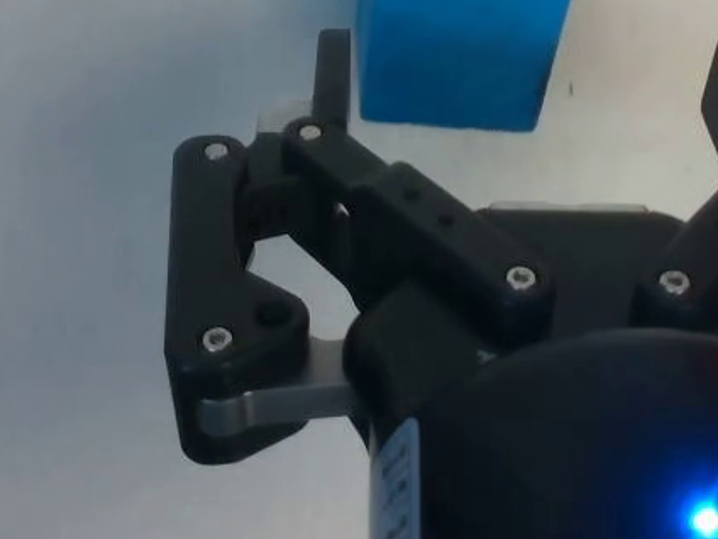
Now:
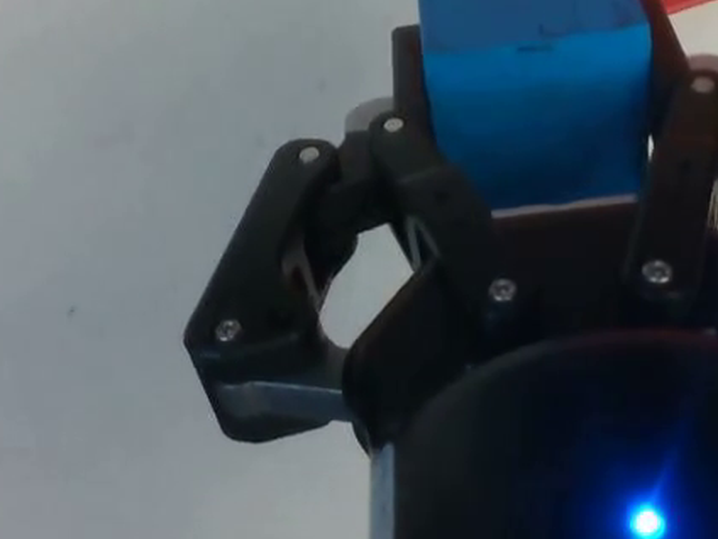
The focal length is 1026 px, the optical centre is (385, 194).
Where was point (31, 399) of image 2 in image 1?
[132, 296]
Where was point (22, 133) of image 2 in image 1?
out of view
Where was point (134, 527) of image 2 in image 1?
[195, 482]
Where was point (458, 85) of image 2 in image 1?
moved
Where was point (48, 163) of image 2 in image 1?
out of view
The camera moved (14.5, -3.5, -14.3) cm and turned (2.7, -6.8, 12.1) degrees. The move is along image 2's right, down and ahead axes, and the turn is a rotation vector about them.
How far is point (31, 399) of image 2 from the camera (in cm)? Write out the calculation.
Match in image 1: (132, 296)
Lens distortion: small
With the camera's turn undone = (132, 296) rotated by (-2.7, 6.8, -12.1) degrees = (287, 380)
Parallax in x = 287 − 31 = 256 px
Pixels from centre = 287 − 385 = -98 px
Depth = (focal length × move right − pixels from centre × move ahead) / parallax = (1026 × 14.5 − (-98) × (-14.3)) / 256 = (14877 − 1401.4) / 256 = 13475.6 / 256 = 52.6 cm
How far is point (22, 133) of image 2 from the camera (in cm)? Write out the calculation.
Match in image 1: out of view, so can't triangulate
Depth ≈ 44.1 cm
